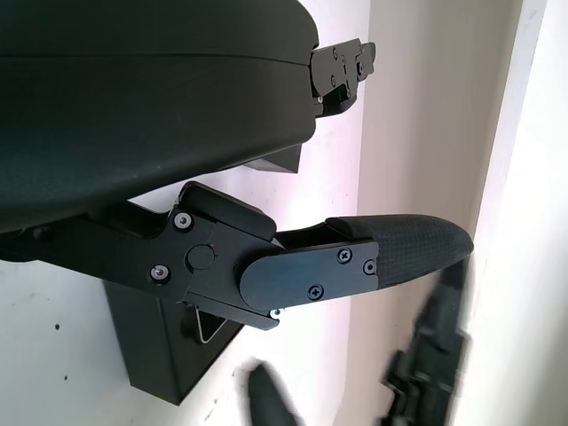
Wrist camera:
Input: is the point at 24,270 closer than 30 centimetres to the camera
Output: yes
